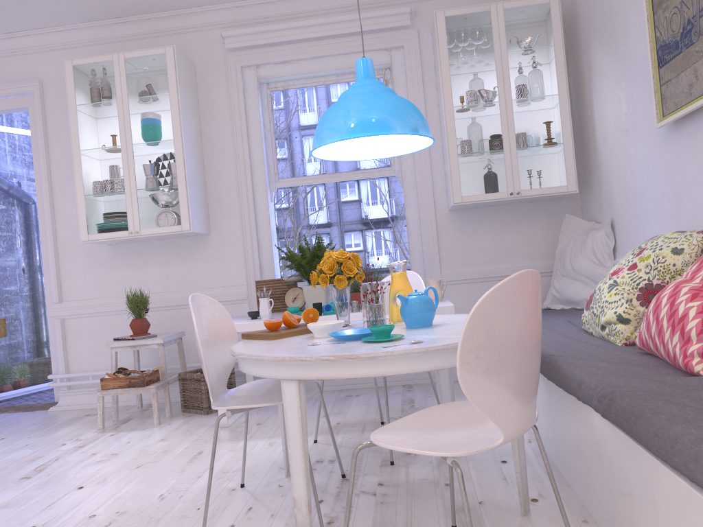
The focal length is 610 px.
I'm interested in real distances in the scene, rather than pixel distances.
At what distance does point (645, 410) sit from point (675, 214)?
1732mm

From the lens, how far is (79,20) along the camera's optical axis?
4.60 m

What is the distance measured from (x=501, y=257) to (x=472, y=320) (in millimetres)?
3164

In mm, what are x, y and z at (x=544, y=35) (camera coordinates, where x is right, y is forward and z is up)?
(1269, 3997, 1499)

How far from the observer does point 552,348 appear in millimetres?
2488

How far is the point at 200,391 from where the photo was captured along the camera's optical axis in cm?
408

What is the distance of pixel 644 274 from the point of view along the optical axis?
2429 mm

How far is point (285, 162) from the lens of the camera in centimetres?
472

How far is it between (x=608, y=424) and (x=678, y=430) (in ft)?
1.47

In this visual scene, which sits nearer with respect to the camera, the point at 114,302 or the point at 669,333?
the point at 669,333

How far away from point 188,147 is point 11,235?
2.29 m

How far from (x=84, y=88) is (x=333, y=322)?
298 cm

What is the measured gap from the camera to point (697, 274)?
1930 millimetres

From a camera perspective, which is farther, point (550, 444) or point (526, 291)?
point (550, 444)

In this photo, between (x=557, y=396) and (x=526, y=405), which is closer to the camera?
(x=526, y=405)

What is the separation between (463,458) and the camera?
269 centimetres

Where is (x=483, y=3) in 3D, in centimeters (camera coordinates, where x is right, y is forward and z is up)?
(96, 442, 189)

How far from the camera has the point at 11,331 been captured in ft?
17.7

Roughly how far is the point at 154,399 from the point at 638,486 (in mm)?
3078

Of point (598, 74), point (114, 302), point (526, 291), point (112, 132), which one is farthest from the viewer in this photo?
point (114, 302)

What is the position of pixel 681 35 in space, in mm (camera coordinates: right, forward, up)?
(1359, 2508, 941)

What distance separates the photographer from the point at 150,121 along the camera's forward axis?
167 inches

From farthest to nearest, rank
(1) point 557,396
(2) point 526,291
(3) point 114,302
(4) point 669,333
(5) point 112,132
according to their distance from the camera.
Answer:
(3) point 114,302
(5) point 112,132
(1) point 557,396
(4) point 669,333
(2) point 526,291
